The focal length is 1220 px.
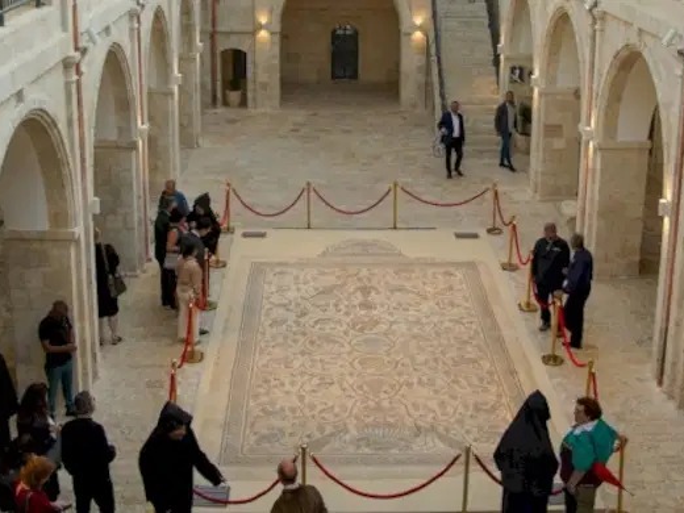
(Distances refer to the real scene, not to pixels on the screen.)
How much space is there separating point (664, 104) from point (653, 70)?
0.64 m

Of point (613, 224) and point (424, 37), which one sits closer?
point (613, 224)

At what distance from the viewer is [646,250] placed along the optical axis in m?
19.0

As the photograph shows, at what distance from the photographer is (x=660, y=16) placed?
46.7 feet

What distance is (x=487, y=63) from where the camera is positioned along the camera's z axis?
27458 millimetres

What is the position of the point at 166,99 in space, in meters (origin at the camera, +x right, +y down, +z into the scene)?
(-2.98, -2.66, 20.69)

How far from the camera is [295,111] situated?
2930cm

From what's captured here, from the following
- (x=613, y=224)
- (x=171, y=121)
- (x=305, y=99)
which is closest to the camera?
(x=613, y=224)

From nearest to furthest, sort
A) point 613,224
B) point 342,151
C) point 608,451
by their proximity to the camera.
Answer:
point 608,451, point 613,224, point 342,151

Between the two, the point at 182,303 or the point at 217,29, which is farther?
the point at 217,29

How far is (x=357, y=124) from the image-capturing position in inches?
1100

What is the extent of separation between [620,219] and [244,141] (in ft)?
35.0

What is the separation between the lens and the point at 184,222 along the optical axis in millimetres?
15737

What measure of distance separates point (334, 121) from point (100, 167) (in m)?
11.5

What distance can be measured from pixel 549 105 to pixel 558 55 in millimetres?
888

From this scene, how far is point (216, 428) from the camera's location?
42.9 feet

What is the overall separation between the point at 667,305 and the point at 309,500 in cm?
710

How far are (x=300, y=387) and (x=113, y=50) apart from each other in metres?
5.22

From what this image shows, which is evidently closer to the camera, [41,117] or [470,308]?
[41,117]

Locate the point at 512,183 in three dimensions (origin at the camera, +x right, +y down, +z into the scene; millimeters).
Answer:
(3180, -1363, 22894)

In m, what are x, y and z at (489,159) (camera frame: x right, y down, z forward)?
(2.97, -1.94, 24.63)

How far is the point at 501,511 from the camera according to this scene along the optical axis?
423 inches

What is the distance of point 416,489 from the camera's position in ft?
36.4
